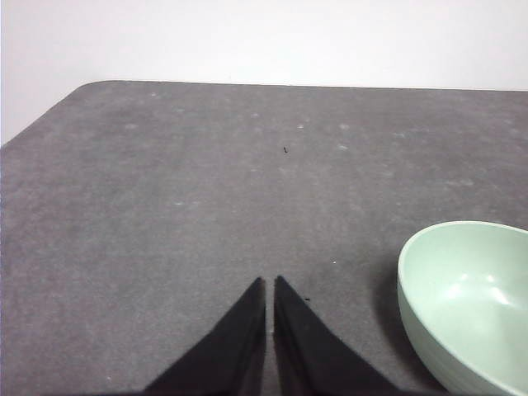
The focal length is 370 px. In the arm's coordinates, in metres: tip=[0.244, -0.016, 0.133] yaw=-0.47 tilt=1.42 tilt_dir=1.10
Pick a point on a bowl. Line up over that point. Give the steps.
Bowl: at (463, 270)
Where the gripper would land: below the image
Error right in the image ≈ 0.140 m
Error up in the image ≈ 0.118 m
Image right, in the arm's axes = (cos(yaw), sin(yaw)) = (cos(-0.47), sin(-0.47)) = (0.892, -0.453)
Image up, in the arm's axes = (-sin(yaw), cos(yaw)) = (0.453, 0.892)
Move = error right × image right + error up × image up = 0.140 × (0.892, -0.453) + 0.118 × (0.453, 0.892) = (0.178, 0.042) m
New position = tip + move = (0.244, -0.016) + (0.178, 0.042) = (0.422, 0.026) m
Length of the move = √(0.178² + 0.042²) = 0.183 m
Lined up already (within 0.02 m)? 0.183 ≥ 0.02, so no
